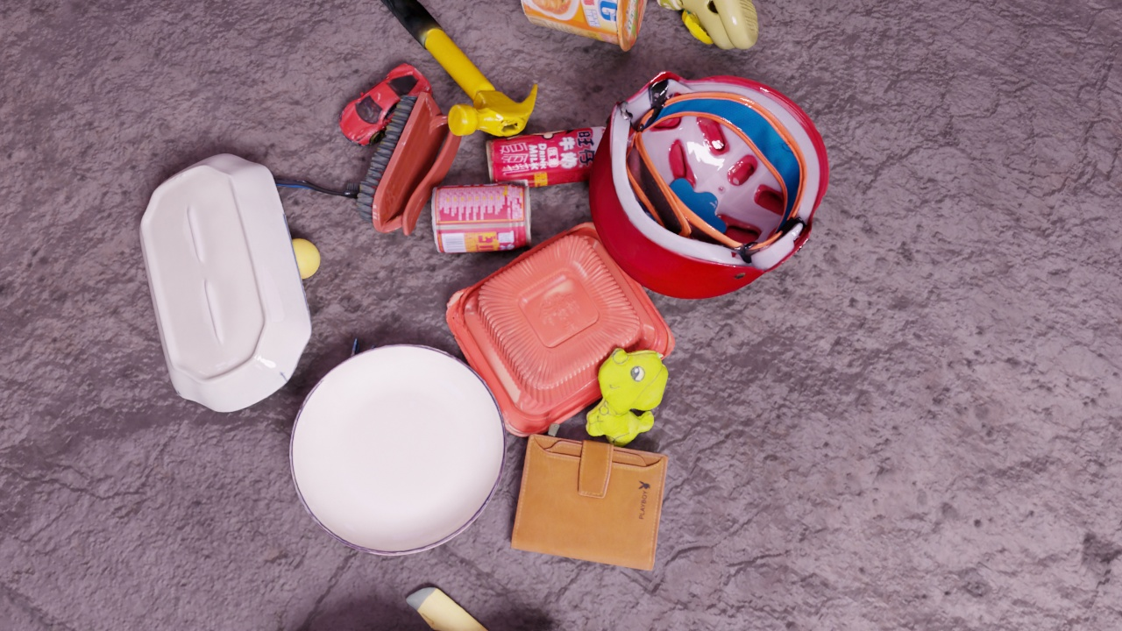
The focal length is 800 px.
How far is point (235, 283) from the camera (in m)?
0.760
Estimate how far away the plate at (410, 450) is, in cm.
73.5
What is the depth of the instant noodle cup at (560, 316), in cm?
76.1
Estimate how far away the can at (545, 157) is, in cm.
82.2
